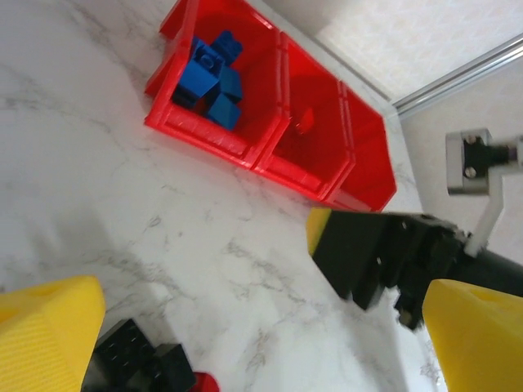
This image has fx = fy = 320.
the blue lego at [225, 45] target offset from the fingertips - left by 4.7cm; up by 4.2cm; forward by 33.7cm
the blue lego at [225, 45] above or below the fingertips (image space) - above
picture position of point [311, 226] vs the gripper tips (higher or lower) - higher
